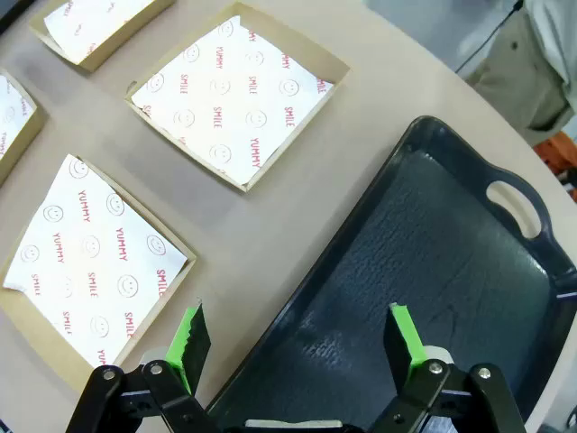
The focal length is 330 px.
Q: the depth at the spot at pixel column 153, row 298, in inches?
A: approximately 9.1 inches
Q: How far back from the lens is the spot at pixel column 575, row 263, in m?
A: approximately 0.298 metres
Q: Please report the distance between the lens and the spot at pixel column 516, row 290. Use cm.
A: approximately 27.3 centimetres
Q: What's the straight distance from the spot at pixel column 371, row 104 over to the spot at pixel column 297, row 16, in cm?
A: approximately 12.4 centimetres
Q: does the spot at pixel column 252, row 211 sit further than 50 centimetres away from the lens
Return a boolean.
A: false
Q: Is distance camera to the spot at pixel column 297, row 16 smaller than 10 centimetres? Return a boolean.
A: false
